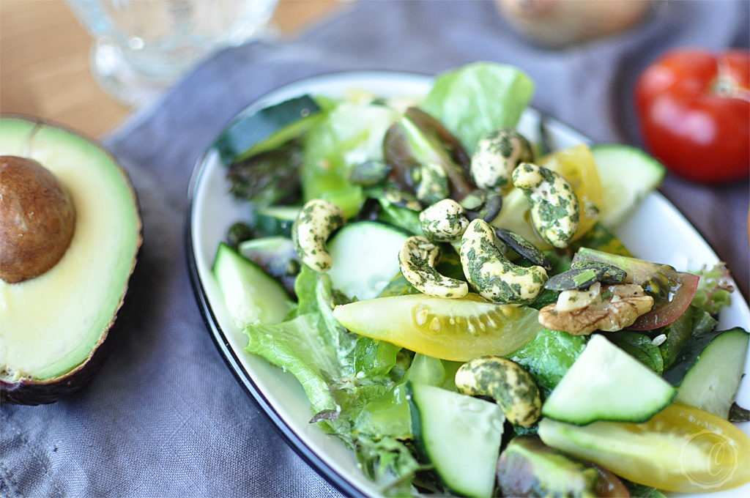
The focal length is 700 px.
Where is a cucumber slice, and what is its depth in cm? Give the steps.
Pixel: (607, 387)
Endpoints: (552, 391), (674, 387)
Span in the image = sqrt((674 - 552)**2 + (391 - 387)**2) = 122 px
True span ~ 2.6 cm
Depth = focal length * true span / span in the image = 700 * 2.6 / 122 = 14.9 cm
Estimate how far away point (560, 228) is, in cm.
17.7
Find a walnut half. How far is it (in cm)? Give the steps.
Pixel: (600, 312)
Endpoints: (539, 322), (652, 299)
Span in the image = sqrt((652 - 539)**2 + (322 - 299)**2) = 115 px
True span ~ 2.6 cm
Depth = focal length * true span / span in the image = 700 * 2.6 / 115 = 15.8 cm
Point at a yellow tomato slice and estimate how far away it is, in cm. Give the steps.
Pixel: (442, 324)
Endpoints: (335, 316), (537, 331)
Span in the image = sqrt((537 - 335)**2 + (331 - 316)**2) = 203 px
True span ~ 4.8 cm
Depth = focal length * true span / span in the image = 700 * 4.8 / 203 = 16.6 cm
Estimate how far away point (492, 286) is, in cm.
16.4
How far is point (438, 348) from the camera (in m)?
0.164
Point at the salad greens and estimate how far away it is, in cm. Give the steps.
Pixel: (478, 99)
Endpoints: (426, 112), (532, 86)
Span in the image = sqrt((532 - 426)**2 + (112 - 86)**2) = 109 px
True span ~ 3.5 cm
Depth = focal length * true span / span in the image = 700 * 3.5 / 109 = 22.5 cm
